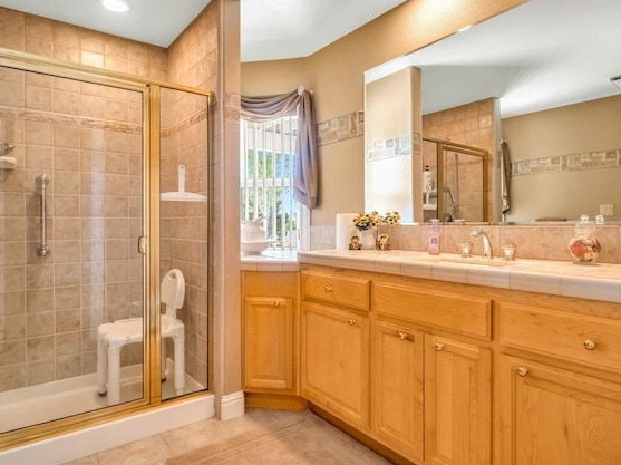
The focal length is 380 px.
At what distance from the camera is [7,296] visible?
2268 millimetres

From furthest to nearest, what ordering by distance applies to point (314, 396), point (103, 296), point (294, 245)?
point (294, 245), point (103, 296), point (314, 396)

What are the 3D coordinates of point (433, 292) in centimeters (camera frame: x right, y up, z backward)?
(49, -24, -151)

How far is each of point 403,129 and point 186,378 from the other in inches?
80.3

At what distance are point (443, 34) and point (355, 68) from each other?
0.70 m

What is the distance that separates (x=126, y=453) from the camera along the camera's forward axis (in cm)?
187

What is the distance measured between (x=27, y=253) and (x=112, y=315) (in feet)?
2.13

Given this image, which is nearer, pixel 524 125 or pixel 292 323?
pixel 524 125

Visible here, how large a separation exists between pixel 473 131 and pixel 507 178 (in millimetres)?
330

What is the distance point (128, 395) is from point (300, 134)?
2.13 meters

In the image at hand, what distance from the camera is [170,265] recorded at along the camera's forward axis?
2.27m

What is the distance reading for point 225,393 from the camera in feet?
7.28

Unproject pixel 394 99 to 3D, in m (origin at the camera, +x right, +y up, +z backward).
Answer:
(0.53, 0.84, -2.40)

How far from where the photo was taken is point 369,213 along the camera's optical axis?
2.49 metres

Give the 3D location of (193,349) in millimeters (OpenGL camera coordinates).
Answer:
(-742, -742, -2362)

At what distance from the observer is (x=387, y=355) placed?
5.58 feet

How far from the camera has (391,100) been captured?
2.41 meters

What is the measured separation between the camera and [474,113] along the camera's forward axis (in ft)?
6.59

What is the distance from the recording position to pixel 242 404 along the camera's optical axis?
2252 millimetres

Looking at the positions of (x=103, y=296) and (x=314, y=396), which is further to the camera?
(x=103, y=296)

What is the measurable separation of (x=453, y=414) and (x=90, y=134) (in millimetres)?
2670

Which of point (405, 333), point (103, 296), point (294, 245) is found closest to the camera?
point (405, 333)
